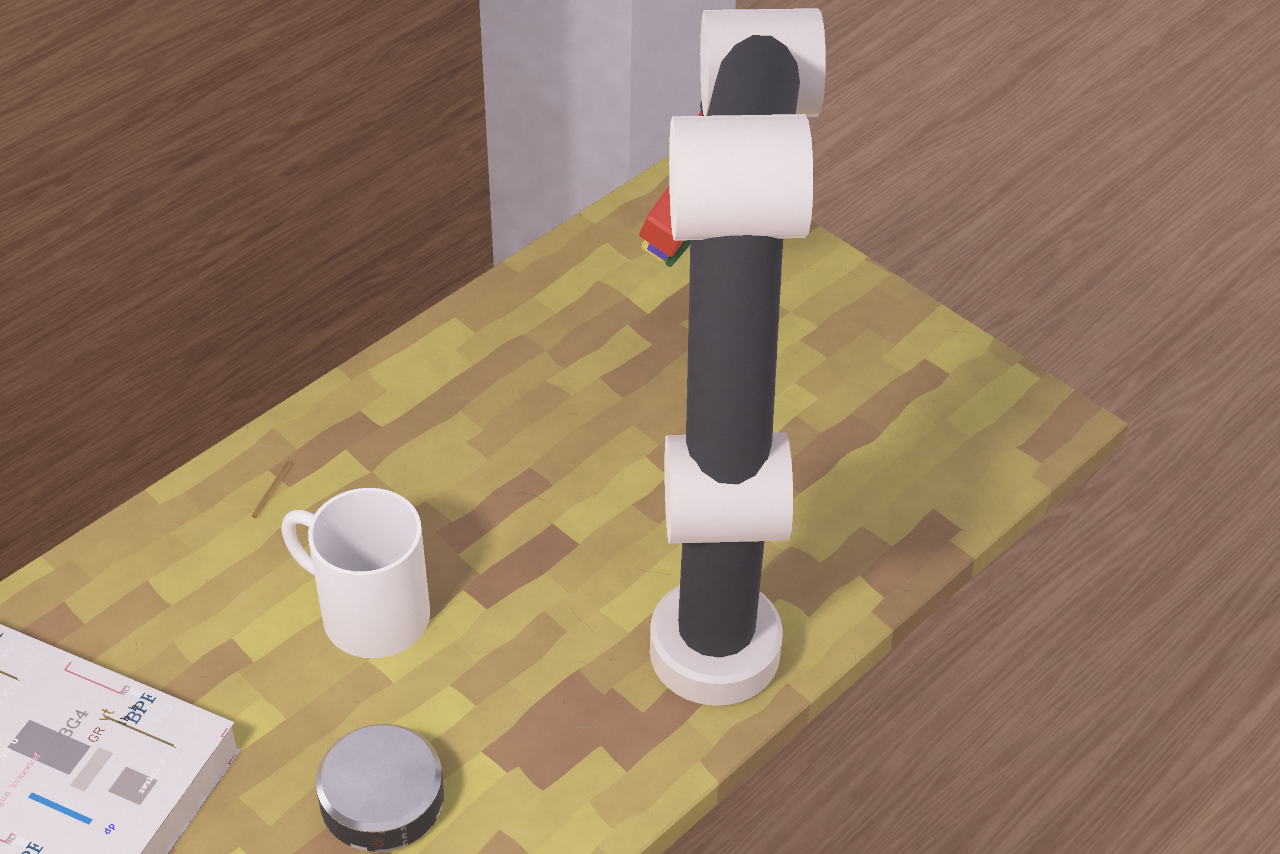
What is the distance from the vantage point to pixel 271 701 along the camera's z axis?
1.38 m

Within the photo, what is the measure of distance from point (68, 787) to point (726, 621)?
458 millimetres

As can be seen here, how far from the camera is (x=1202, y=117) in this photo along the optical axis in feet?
10.35

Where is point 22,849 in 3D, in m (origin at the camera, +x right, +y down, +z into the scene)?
(-0.404, 0.276, 1.261)

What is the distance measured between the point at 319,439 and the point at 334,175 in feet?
1.58

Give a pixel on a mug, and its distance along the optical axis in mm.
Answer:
(361, 544), 1432 mm

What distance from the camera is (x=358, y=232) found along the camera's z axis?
2.03 metres

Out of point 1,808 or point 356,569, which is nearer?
point 1,808

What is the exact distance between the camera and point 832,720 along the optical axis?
2.35 metres

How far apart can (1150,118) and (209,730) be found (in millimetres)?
2261

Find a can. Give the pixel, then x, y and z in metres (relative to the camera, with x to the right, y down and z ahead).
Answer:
(380,787), at (-0.174, 0.242, 1.297)

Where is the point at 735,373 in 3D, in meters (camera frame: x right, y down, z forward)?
(0.059, -0.033, 1.194)

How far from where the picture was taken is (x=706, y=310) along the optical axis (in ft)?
3.86

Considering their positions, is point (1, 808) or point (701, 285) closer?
point (701, 285)

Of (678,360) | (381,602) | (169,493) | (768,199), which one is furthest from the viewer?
(678,360)

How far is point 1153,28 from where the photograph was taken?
331.6 centimetres

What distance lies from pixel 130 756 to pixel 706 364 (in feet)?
1.58

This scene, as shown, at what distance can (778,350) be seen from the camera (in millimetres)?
1630

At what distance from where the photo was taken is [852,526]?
150.2 centimetres
